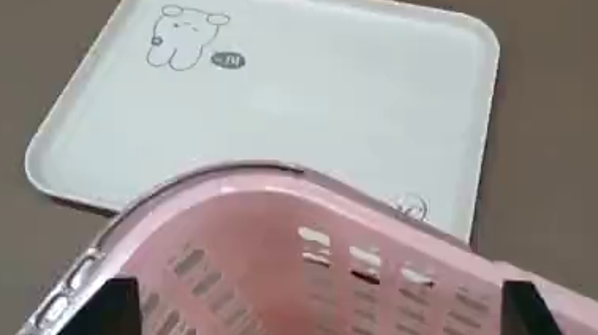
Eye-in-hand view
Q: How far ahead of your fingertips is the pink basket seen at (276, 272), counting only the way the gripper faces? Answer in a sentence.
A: The forward distance from the fingertips along the gripper's axis to the pink basket seen at (276, 272) is 11.0 cm.
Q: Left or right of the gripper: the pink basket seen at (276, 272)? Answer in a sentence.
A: The pink basket seen at (276, 272) is positioned to the gripper's left.
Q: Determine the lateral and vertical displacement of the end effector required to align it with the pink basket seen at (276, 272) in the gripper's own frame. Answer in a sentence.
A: To line the gripper up with the pink basket seen at (276, 272) in its own frame, it should move 2.9 cm left and 4.4 cm down.
